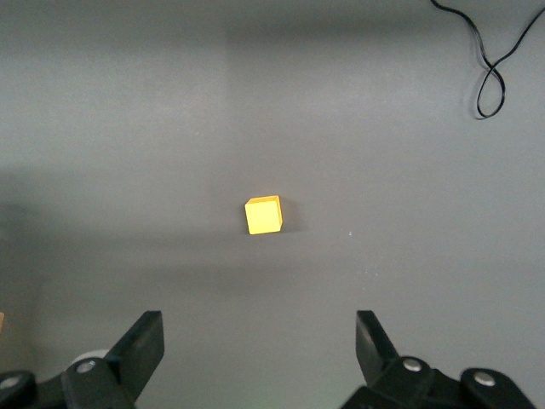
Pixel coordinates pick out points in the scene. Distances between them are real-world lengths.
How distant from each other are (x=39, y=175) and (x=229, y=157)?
1.161ft

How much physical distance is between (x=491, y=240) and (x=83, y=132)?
72.3 centimetres

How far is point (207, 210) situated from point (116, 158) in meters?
0.184

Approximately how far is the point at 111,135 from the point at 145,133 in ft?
0.204

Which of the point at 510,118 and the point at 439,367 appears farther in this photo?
the point at 439,367

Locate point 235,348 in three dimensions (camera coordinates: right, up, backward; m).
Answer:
(-0.076, -0.273, -0.631)

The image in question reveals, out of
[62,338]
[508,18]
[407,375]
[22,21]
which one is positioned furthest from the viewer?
[62,338]

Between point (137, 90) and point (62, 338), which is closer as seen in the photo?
point (137, 90)

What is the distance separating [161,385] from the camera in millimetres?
663

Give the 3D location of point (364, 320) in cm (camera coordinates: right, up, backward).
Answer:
(3.8, -4.8, -13.8)

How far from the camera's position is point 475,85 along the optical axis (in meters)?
0.502

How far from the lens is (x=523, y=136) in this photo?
1.676 ft

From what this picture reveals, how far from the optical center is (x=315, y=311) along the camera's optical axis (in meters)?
0.601

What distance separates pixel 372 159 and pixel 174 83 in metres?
0.349

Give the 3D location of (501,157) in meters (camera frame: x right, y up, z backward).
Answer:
(0.360, 0.077, -0.520)

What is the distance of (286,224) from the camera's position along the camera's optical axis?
57.2 cm

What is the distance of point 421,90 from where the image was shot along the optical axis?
510mm

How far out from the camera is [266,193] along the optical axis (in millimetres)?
564

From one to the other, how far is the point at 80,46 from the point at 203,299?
484mm

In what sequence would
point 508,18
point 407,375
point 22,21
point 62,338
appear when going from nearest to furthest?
1. point 407,375
2. point 508,18
3. point 22,21
4. point 62,338

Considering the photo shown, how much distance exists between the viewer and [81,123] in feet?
1.859

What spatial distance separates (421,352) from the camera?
601mm
